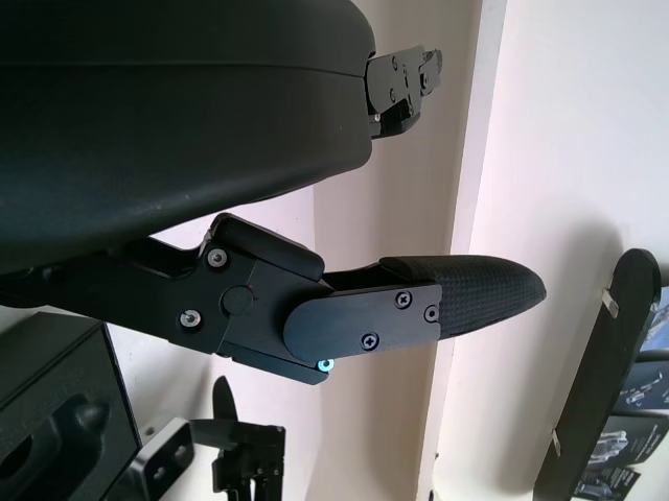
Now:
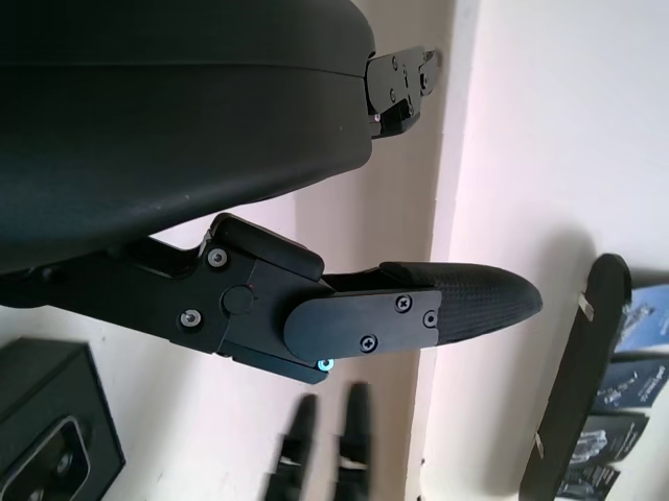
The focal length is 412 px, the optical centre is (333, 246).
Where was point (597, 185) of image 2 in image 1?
[626, 177]
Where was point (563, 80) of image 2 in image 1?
[594, 67]
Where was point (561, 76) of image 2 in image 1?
[592, 63]
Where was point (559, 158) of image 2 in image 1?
[587, 149]
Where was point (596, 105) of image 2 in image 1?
[628, 94]
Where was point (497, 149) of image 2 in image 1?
[521, 139]
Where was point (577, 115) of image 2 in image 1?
[607, 104]
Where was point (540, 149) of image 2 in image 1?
[567, 140]
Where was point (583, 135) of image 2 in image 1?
[613, 125]
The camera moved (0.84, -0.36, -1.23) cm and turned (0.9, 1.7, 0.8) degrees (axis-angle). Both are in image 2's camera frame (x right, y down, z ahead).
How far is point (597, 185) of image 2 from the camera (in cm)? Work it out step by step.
In image 1: (626, 177)
Lens distortion: small
Corrected for the turn = (626, 177) rotated by (-0.9, -1.7, -0.8) degrees = (606, 181)
Shift in x = 606 − 597 = 9 px, too small to triangulate
Estimated depth ≈ 72.8 cm
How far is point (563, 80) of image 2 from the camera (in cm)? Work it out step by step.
In image 1: (594, 67)
Lens distortion: small
Corrected for the turn = (594, 67) rotated by (-0.9, -1.7, -0.8) degrees = (573, 74)
Shift in x = 573 − 563 = 10 px
Pixels from centre = 573 − 333 = 240 px
Depth = (focal length × move right − pixels from centre × move ahead) / shift = (412 × 0.84 − 240 × (-1.23)) / 10 = (346.08 − (-295.2)) / 10 = 641.28 / 10 = 64.1 cm
